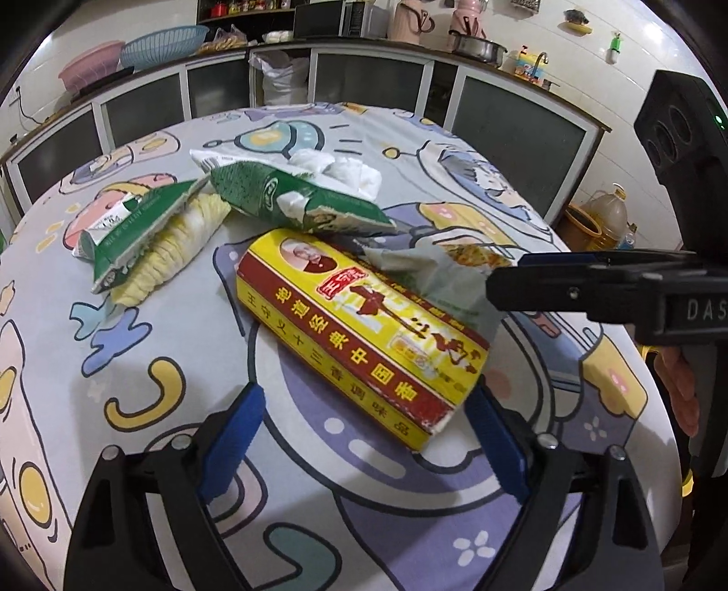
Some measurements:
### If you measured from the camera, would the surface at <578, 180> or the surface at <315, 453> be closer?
The surface at <315, 453>.

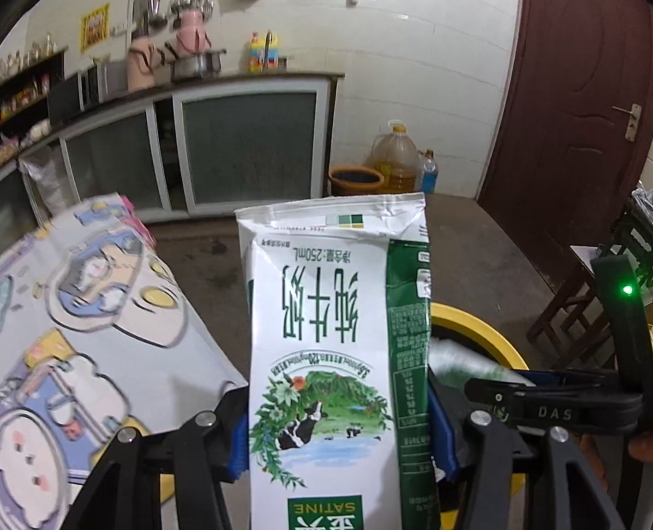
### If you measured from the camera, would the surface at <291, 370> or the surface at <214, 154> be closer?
The surface at <291, 370>.

